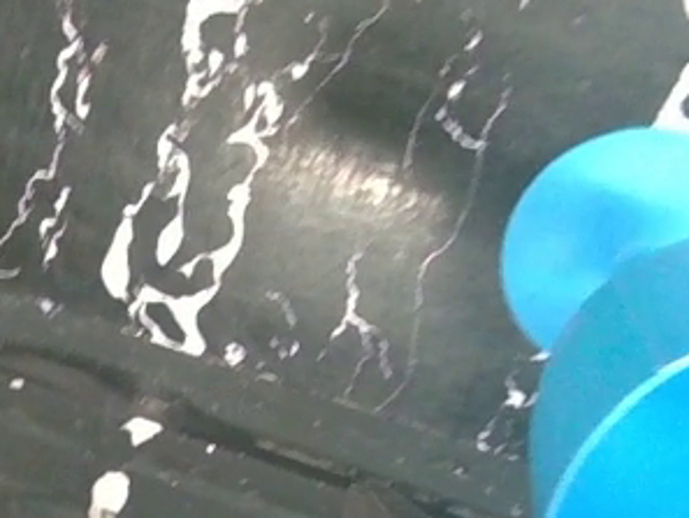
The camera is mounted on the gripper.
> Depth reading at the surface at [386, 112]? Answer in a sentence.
Its depth is about 30.1 cm.
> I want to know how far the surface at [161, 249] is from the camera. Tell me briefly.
Estimated at 31.9 cm.
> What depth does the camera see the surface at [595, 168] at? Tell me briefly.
30.0 cm.
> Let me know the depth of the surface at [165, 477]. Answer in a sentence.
The surface at [165, 477] sits about 34.6 cm away.
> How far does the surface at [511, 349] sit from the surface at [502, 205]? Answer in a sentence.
The distance is about 4.6 cm.
